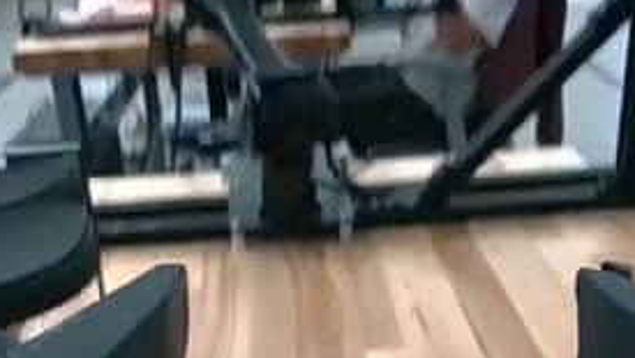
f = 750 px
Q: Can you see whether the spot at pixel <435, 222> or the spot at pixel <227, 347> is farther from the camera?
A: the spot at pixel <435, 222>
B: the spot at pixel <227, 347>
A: A
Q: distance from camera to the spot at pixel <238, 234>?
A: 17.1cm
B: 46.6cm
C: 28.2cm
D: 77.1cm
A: D
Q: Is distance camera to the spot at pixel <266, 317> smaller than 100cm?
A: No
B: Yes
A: B
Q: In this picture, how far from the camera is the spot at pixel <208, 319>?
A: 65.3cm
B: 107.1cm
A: A
